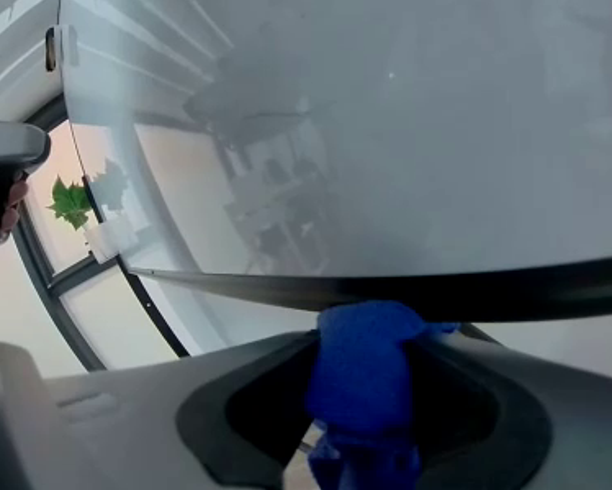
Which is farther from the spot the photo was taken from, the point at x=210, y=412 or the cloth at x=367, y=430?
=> The farther one is the cloth at x=367, y=430.
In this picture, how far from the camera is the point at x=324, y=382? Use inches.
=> 3.7in or so.
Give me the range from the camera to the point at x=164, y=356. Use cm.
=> 139.1cm.
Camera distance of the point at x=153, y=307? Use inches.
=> Somewhere near 32.6in.
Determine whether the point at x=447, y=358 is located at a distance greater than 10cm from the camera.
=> nope
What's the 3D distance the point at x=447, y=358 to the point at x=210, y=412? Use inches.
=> 2.9in
